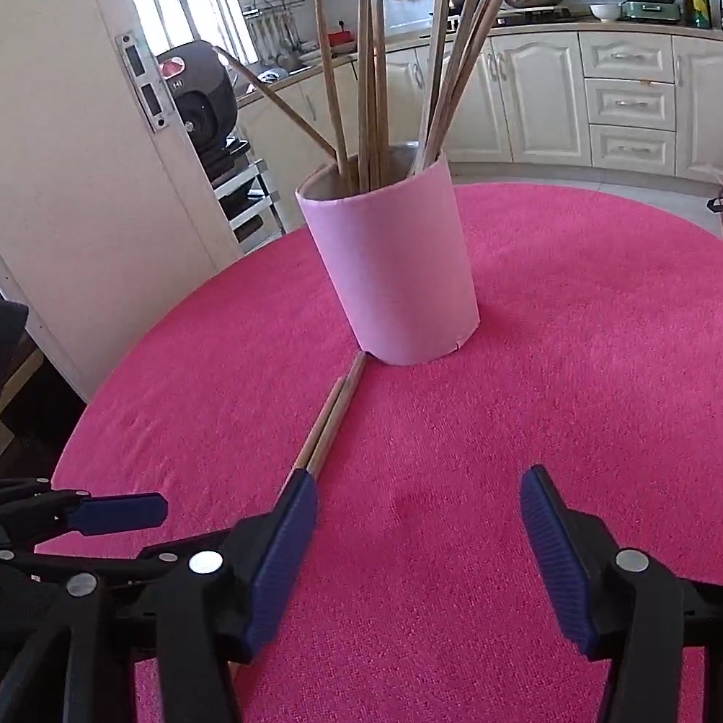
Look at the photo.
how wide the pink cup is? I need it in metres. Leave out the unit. 0.073
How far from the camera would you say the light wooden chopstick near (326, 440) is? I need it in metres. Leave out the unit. 0.226
